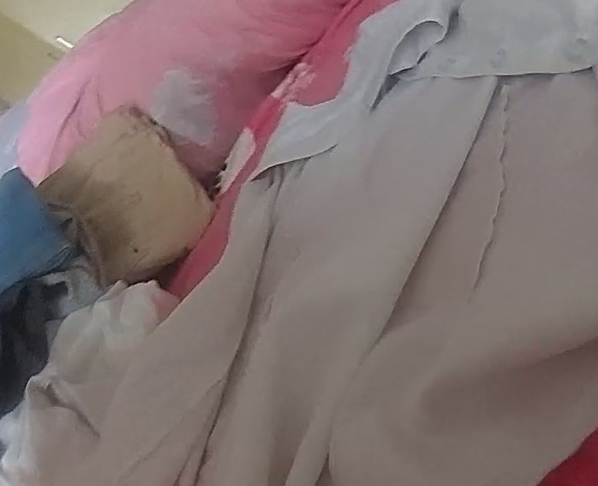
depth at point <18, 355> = 0.64 m
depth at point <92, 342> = 0.67 m
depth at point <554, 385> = 0.15 m
